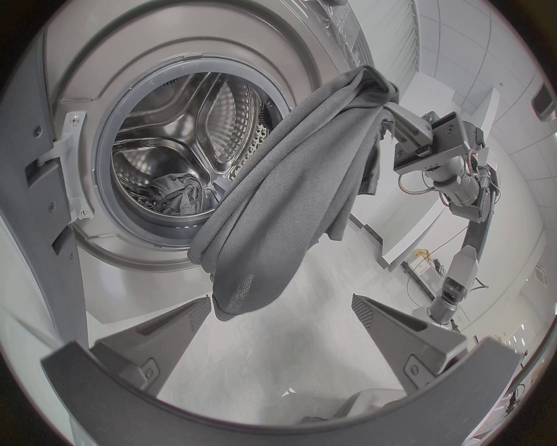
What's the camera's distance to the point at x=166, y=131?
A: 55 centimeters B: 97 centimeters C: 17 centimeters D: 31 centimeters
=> D: 31 centimeters
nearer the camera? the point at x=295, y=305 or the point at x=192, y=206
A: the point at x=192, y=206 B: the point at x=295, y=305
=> A: the point at x=192, y=206
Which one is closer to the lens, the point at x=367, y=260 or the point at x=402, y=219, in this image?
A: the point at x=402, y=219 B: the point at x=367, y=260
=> B: the point at x=367, y=260
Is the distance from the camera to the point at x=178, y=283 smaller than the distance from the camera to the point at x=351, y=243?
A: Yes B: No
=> A: Yes
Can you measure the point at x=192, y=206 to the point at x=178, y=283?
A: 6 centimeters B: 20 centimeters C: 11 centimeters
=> B: 20 centimeters
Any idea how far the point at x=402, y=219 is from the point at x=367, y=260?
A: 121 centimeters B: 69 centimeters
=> A: 121 centimeters
